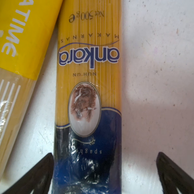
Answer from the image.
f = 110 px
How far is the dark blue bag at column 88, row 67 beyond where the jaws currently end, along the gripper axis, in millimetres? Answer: 59 millimetres or so.
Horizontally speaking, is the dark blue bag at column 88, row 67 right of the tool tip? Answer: no
